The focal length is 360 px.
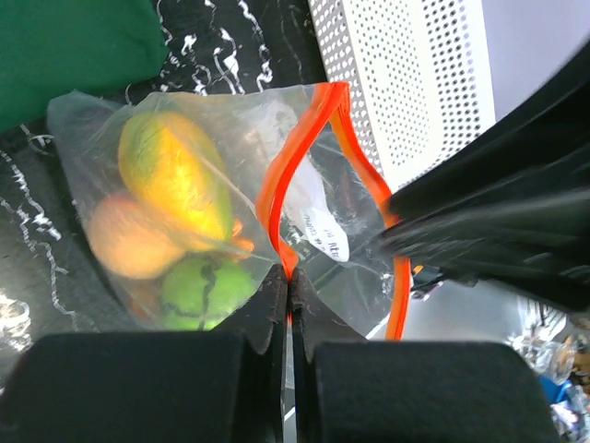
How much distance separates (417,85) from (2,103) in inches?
19.85

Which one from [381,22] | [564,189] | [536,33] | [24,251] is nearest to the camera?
[564,189]

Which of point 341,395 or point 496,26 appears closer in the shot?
point 341,395

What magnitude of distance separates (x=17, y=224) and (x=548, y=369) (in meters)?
0.958

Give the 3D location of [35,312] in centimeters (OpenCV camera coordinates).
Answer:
(-23.1, 7.7, 31.5)

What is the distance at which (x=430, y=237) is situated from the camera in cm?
14.0

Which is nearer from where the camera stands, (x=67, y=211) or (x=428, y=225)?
(x=428, y=225)

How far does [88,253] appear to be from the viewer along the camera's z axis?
33.2 cm

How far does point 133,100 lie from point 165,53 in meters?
0.055

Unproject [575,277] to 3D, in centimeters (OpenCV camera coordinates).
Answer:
(10.3, 1.9, 13.1)

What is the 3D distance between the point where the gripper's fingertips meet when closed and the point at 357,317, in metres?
0.409

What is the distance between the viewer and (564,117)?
0.123 meters

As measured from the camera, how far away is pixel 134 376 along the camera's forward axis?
1.26 inches

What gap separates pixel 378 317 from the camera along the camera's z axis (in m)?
0.555

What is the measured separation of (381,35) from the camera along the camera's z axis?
49.3 cm

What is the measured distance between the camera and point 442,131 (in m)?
0.574

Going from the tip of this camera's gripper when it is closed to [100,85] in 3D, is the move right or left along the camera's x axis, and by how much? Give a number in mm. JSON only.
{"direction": "left", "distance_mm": 169}

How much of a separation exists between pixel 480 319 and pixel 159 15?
0.758 meters

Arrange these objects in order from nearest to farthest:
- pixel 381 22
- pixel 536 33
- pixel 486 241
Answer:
pixel 486 241 < pixel 381 22 < pixel 536 33

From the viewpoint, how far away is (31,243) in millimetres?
307

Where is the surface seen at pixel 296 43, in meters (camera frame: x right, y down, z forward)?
(0.000, -0.217, 0.428)

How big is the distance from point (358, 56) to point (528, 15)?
0.388m

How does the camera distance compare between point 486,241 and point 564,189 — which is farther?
point 486,241

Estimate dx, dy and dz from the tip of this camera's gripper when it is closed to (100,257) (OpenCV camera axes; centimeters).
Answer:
(-18.1, 1.1, 18.3)

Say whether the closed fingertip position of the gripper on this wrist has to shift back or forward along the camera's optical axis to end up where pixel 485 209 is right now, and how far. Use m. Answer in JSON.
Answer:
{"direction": "back", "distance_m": 0.025}

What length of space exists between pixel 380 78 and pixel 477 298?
48.2 centimetres

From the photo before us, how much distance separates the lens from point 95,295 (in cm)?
33.9
